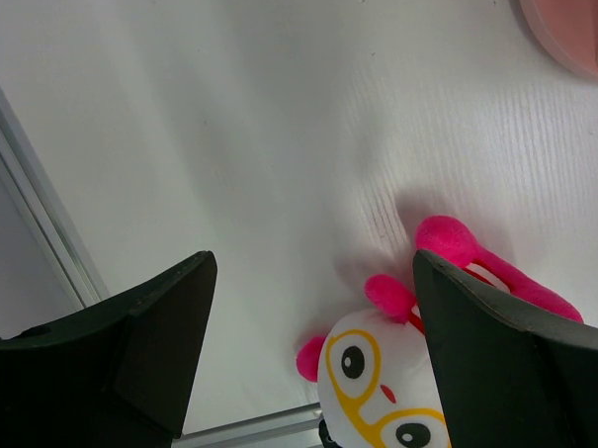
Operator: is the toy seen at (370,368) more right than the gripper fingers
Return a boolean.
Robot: true
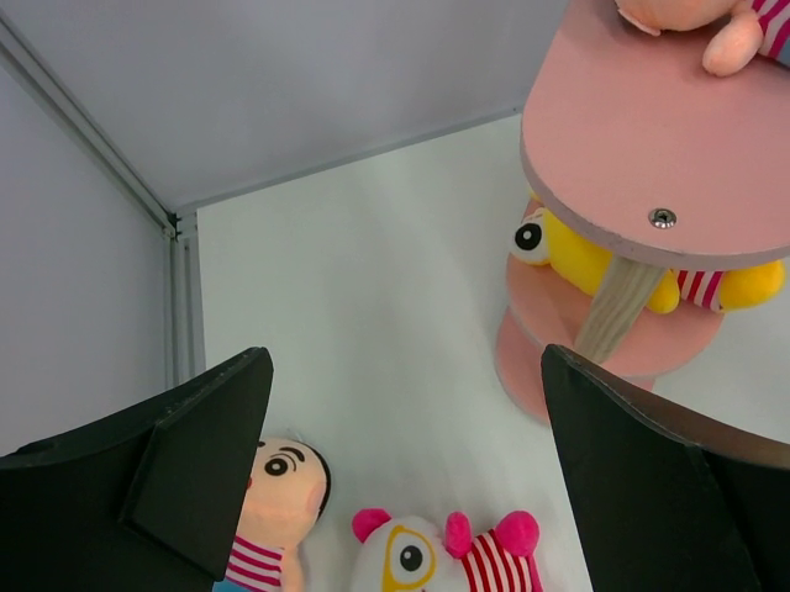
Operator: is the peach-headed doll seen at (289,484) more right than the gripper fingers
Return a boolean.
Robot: false
